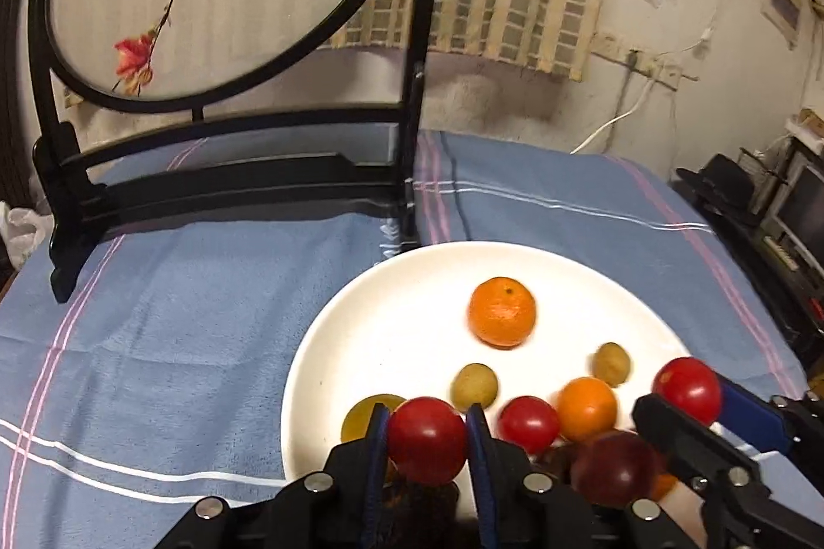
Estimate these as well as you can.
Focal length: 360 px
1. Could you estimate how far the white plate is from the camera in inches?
8.4
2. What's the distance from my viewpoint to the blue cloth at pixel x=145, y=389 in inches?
6.8
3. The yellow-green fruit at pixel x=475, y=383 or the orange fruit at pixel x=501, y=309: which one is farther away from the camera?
orange fruit
